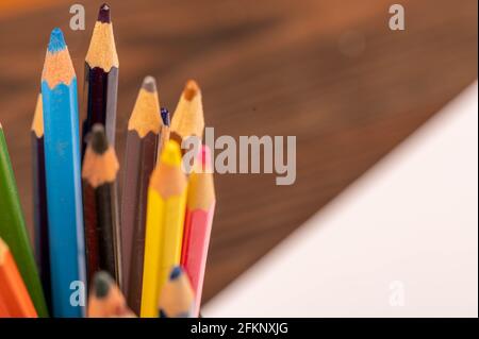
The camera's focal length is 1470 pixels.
Q1. Along the viewing direction, how far away is the pink pencil at 198,224 (inches)?
A1. 12.1 in.

Q2. Quick check: how far is the yellow pencil at 162,225 from the brown pencil at 138,187 (inches)?
A2. 1.0 in.

Q3. How far from the camera would you say the light blue pencil at 63,180 is (inches)?
A3. 12.4 in.

Q4. Looking at this photo, what's the depth of the brown pencil at 138,187 (inches)?
A4. 12.6 in.

Q5. Need depth of the yellow pencil at 162,225 from the camera. Report lengths in inches.
A5. 11.7 in.

Q6. nearer the camera? the point at 104,213 or the point at 460,239
A6. The point at 104,213.

